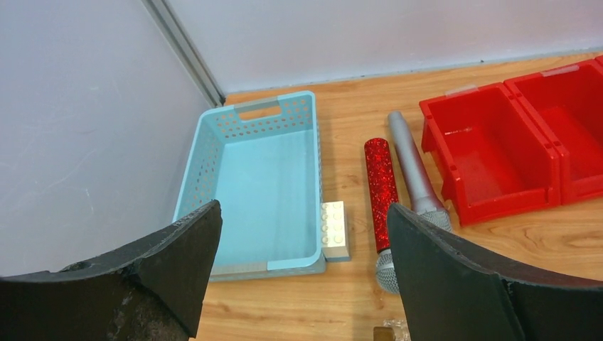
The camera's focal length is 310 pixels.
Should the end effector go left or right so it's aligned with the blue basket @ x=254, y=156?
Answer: left
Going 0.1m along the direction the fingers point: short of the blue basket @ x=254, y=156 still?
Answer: yes
